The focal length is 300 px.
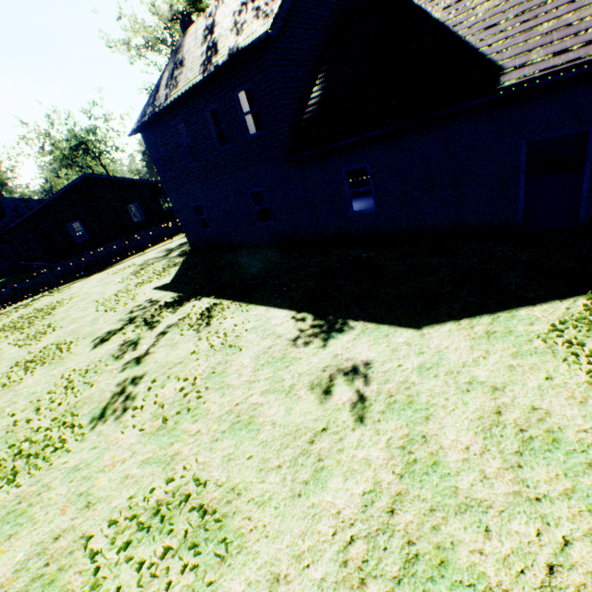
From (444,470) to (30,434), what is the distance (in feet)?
24.1

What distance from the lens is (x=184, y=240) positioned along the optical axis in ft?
75.6

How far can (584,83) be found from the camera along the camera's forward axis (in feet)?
19.6

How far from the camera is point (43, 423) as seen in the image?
603cm

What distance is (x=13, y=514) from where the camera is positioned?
4199 millimetres

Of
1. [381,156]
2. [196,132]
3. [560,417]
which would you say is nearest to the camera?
[560,417]

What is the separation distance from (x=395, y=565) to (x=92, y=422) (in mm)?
5620

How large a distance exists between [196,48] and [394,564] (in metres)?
19.2

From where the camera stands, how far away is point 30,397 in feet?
23.5

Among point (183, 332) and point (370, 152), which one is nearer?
point (183, 332)

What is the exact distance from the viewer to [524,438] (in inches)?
127

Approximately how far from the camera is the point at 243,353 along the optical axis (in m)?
6.29

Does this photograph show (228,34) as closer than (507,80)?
No

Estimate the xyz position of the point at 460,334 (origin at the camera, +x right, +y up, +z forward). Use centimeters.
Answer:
(277, -65, 499)

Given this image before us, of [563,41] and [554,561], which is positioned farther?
[563,41]

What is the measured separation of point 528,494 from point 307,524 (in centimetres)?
215

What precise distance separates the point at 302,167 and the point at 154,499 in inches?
414

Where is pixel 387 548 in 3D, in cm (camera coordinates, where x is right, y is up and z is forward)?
(84, -232, 271)

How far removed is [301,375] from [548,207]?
30.2 ft

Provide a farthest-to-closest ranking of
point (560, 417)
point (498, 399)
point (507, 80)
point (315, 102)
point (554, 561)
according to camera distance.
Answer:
point (315, 102) → point (507, 80) → point (498, 399) → point (560, 417) → point (554, 561)

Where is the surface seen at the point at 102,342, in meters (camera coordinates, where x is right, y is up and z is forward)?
(-5.89, -1.42, 8.99)

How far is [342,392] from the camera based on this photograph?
14.9 feet

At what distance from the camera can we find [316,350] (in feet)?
18.7
